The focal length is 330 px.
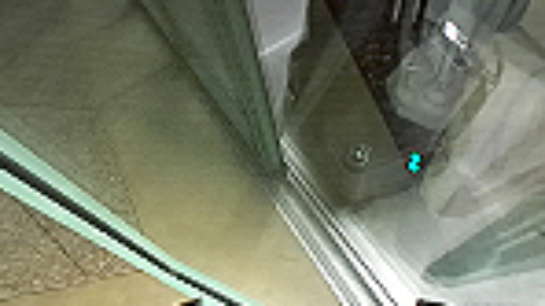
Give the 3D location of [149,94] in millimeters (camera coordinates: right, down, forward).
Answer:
(-589, -282, 1578)

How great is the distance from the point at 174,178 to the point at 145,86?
1.708 ft

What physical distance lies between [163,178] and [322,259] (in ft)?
2.369

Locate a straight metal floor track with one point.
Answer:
(314, 223)

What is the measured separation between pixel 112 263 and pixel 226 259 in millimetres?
468

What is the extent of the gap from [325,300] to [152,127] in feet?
3.367

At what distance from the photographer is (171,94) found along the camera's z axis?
156.0cm

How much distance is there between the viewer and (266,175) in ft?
4.293

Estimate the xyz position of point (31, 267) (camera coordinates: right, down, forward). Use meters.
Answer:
(-0.978, 0.464, 1.336)

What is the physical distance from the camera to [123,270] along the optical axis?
1.276m

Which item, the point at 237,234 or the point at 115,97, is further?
the point at 115,97

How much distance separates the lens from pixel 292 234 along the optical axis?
121.4 centimetres

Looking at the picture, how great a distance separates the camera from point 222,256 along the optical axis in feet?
3.998

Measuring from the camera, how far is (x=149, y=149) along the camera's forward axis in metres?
1.461

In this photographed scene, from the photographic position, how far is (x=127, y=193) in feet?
4.308

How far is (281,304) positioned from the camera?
1.105 metres
